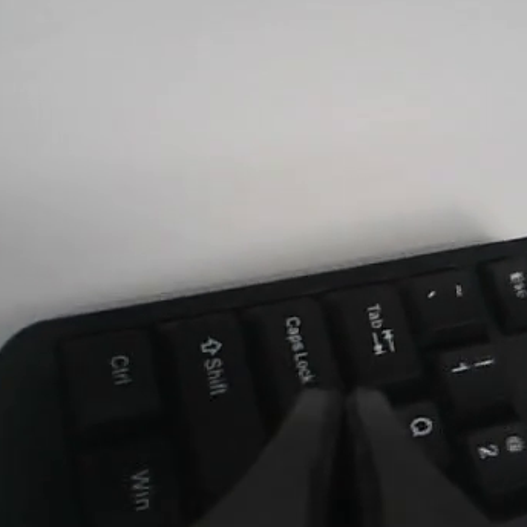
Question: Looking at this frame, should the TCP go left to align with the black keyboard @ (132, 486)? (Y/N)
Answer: Y

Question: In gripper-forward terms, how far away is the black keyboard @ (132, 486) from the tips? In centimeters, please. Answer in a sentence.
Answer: Along the gripper's pointing direction, the black keyboard @ (132, 486) lies ahead of the fingertips by 2 cm.

